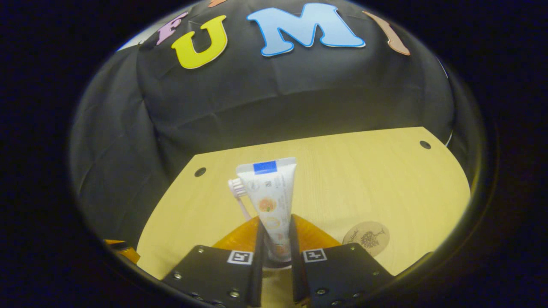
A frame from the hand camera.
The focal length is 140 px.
**Camera-to-spot at pixel (207, 64) range?**
36.3 centimeters

**Camera-to-spot at pixel (187, 101) range?**
46.7 centimeters

**Camera-to-spot at pixel (355, 87) range?**
35.6 centimeters

**Camera-to-spot at pixel (318, 151) range?**
42.6 centimeters

**Camera-to-spot at pixel (282, 218) range?**
10.4 centimeters

